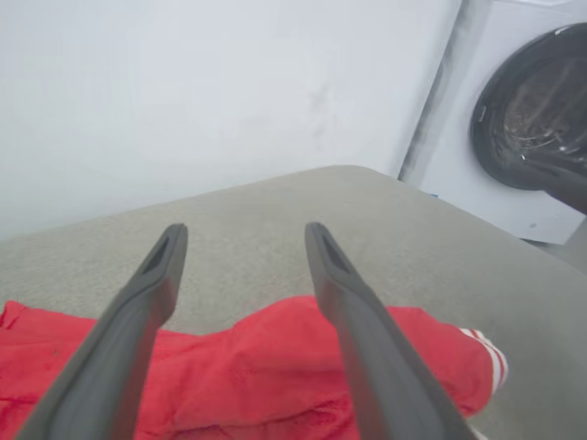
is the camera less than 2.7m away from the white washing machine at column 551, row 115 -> yes
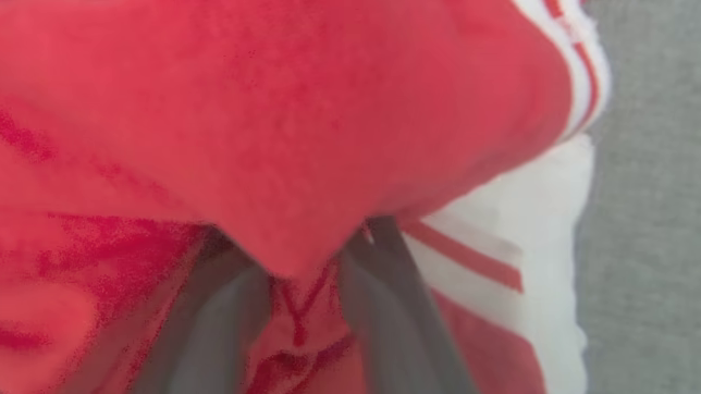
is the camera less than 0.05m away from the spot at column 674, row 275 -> no
